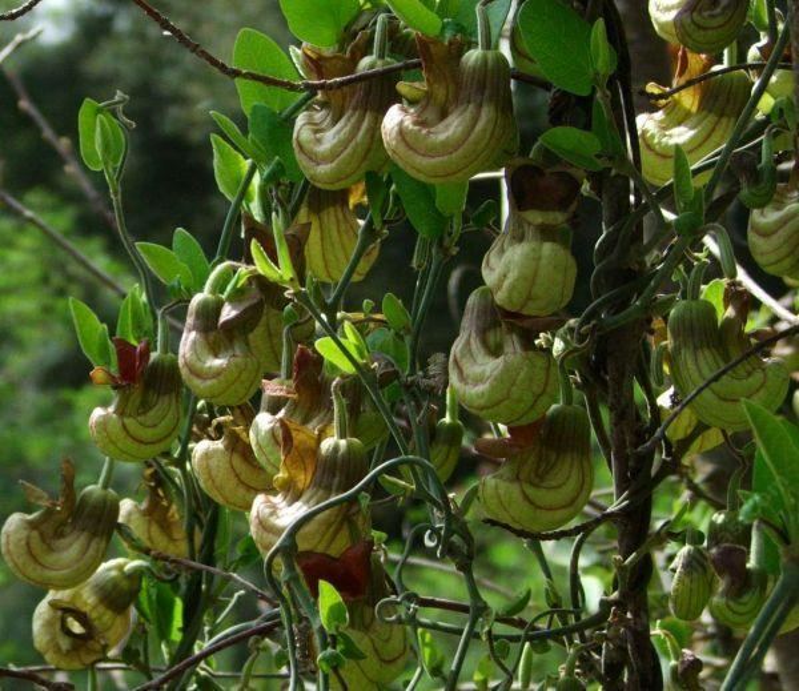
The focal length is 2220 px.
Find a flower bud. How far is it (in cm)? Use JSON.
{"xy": [454, 116], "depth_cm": 51.2}
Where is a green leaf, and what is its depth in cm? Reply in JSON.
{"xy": [264, 64], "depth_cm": 58.8}
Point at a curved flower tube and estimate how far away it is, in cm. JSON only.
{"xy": [344, 121], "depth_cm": 54.1}
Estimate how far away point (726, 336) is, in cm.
54.4
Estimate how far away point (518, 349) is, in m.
0.533
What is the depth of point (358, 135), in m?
0.539
